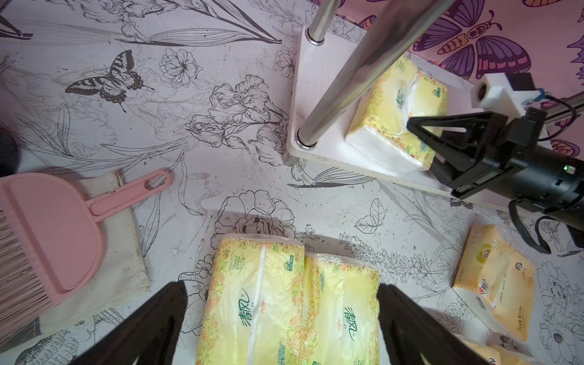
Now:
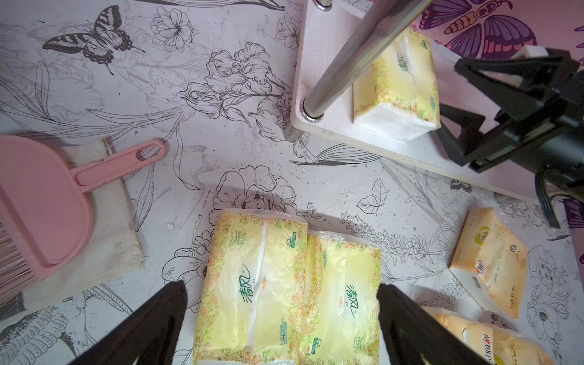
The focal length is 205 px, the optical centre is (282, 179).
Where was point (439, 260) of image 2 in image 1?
[442, 280]
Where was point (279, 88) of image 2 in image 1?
[277, 116]
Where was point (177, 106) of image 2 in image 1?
[182, 137]
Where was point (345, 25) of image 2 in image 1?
[337, 56]
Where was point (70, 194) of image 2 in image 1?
[84, 224]
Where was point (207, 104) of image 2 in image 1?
[210, 134]
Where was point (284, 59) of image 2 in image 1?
[281, 88]
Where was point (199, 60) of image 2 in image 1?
[203, 94]
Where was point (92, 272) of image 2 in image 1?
[102, 296]
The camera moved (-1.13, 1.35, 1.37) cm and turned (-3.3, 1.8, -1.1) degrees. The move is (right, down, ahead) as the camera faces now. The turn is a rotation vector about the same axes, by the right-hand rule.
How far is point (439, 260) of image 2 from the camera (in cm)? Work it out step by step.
In image 1: (442, 280)
Lens distortion: small
With the camera's turn undone = (442, 280) rotated by (3.3, -1.8, 1.1) degrees = (426, 266)
Shift in x = 426 − 439 = -13 px
Pixels from centre = 426 − 282 = 144 px
Depth = (focal length × move right − pixels from centre × move ahead) ÷ shift = (205 × (-1.13) − 144 × 1.37) ÷ (-13) = (-231.65 − 197.28) ÷ (-13) = -428.93 ÷ (-13) = 33.0 cm
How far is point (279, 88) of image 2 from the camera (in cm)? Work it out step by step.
In image 1: (277, 116)
Lens distortion: small, but non-square pixels can throw off triangulation
Depth by eye ≈ 29.9 cm
